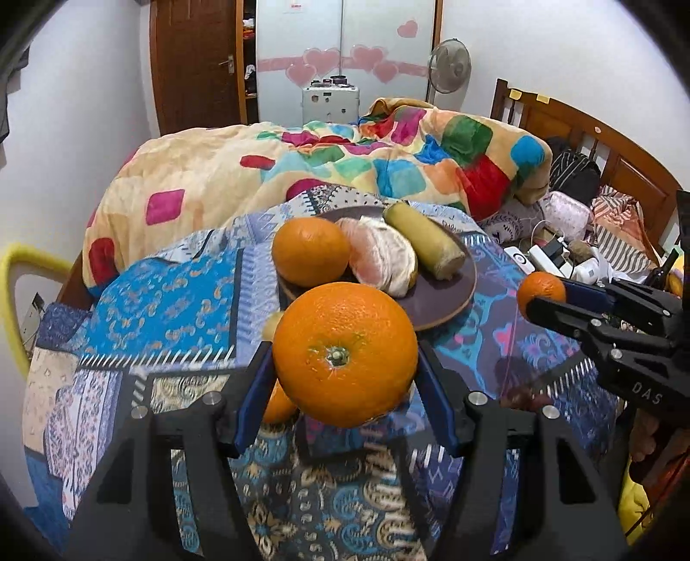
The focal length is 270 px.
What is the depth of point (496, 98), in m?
1.163
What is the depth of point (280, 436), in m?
0.147
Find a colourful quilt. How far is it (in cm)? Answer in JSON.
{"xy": [188, 182], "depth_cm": 47.3}
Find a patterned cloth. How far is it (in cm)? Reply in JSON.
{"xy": [370, 491], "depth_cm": 12.0}
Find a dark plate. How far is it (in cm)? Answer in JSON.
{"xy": [432, 300], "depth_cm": 22.8}
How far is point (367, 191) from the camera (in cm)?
51.0
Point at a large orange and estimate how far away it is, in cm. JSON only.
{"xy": [343, 341], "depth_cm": 9.4}
